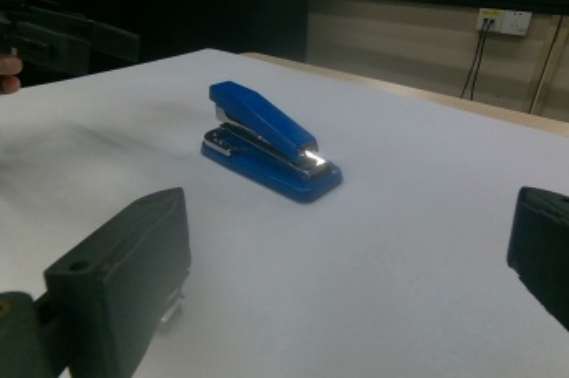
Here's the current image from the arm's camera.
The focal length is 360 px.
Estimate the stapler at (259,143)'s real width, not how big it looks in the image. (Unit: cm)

approx. 5.9 cm

